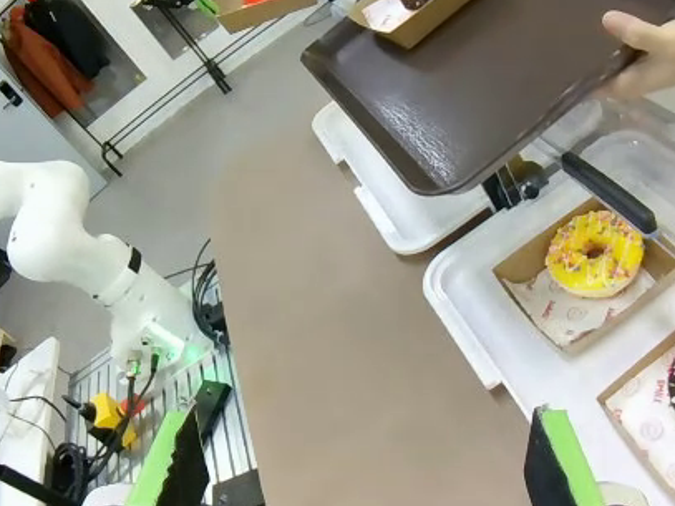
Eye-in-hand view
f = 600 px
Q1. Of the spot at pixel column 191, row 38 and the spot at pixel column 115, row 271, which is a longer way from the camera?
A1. The spot at pixel column 191, row 38.

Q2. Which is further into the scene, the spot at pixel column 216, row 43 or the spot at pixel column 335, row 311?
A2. The spot at pixel column 216, row 43.

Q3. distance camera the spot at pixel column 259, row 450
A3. 64 cm.

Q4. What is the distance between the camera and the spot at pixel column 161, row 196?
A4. 340 cm.

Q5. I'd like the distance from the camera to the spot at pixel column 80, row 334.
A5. 280 cm.

